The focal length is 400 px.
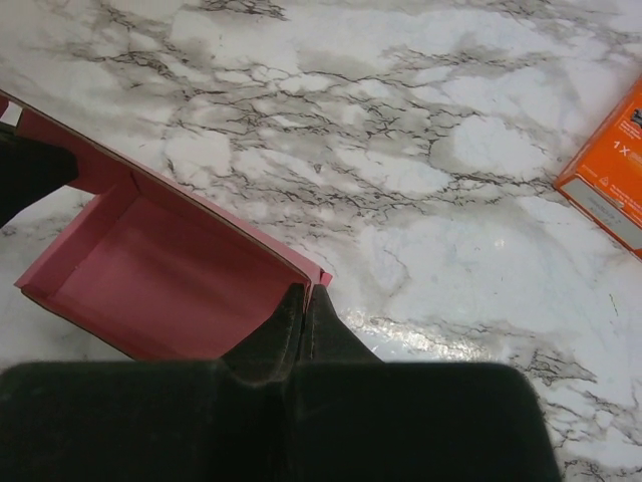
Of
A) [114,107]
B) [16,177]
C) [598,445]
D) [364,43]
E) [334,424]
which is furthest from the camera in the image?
[364,43]

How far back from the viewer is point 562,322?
235 mm

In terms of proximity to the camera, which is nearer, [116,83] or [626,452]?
[626,452]

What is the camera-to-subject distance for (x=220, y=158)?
24.7 cm

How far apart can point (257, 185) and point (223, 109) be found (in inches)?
2.28

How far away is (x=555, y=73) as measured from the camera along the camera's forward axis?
284mm

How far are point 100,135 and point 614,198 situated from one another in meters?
0.317

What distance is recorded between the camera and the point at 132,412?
0.104 ft

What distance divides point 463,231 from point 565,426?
12.4 centimetres

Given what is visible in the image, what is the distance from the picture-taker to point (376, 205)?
246mm

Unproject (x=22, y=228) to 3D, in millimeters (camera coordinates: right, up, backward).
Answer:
(-175, 9, -227)

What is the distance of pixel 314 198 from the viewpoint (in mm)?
245

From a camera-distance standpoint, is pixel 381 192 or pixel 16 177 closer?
pixel 16 177

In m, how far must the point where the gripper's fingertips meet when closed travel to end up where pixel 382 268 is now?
0.096

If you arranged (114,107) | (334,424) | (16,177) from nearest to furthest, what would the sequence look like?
1. (334,424)
2. (16,177)
3. (114,107)

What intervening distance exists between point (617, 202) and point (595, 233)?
1.06 inches

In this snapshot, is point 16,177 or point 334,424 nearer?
point 334,424

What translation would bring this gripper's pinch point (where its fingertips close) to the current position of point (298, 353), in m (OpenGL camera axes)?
(0.001, -0.004, 0.063)

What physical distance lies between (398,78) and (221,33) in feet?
0.418

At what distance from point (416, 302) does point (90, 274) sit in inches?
7.24

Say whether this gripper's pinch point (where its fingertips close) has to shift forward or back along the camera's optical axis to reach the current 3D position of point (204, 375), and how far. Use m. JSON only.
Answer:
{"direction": "back", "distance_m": 0.113}

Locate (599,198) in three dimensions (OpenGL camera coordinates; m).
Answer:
(0.168, 0.027, -0.237)

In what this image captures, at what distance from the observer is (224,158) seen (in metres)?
0.247

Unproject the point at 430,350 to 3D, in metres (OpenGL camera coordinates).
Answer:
(0.061, -0.062, -0.225)

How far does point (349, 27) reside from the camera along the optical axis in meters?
0.281

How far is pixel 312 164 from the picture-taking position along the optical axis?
0.251 metres

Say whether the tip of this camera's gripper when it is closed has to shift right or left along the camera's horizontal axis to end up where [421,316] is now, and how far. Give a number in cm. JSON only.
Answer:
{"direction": "right", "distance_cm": 6.3}
